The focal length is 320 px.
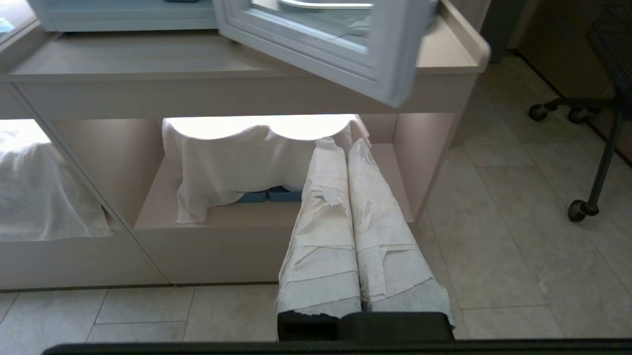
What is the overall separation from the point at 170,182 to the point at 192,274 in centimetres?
35.1

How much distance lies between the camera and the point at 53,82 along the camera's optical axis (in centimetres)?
55.8

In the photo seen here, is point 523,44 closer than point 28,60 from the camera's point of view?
No

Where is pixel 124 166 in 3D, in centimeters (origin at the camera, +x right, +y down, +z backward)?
(-53.3, -3.7, -88.8)

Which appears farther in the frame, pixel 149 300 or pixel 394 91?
pixel 149 300

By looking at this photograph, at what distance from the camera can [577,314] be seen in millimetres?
1161

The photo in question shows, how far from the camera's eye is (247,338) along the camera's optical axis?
110.3 centimetres

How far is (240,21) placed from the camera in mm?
551

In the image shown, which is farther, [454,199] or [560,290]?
[454,199]

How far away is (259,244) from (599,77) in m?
2.067

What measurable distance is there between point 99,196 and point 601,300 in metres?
1.719

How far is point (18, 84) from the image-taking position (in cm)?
56.5

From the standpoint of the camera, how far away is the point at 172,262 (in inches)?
42.30

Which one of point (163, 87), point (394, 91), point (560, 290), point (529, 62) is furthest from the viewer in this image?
point (529, 62)

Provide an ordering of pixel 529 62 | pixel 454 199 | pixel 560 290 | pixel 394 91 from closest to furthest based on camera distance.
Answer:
pixel 394 91 → pixel 560 290 → pixel 454 199 → pixel 529 62

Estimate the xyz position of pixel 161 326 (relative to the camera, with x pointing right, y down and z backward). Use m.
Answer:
(-0.548, 0.519, -1.130)

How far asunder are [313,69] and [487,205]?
1.285m

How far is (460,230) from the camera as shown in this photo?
137.8 cm

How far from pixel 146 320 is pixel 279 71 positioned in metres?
1.056

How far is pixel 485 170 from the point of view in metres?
1.594

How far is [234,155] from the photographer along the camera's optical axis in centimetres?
85.3

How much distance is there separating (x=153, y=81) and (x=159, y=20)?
0.481 feet

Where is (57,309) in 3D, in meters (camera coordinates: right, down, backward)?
(-0.945, 0.476, -1.166)
